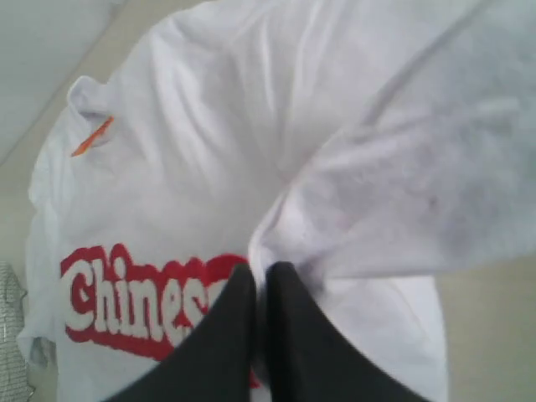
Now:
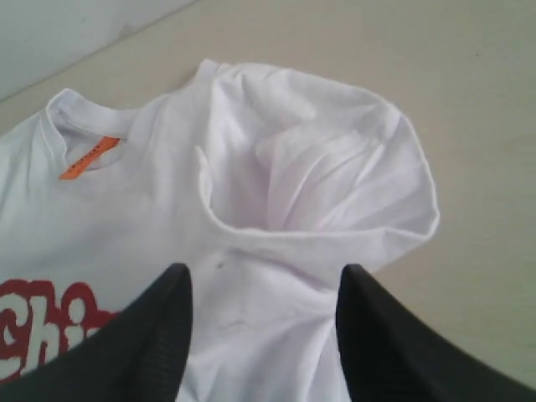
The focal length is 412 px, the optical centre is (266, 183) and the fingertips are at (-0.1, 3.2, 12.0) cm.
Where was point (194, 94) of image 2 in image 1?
[140, 55]
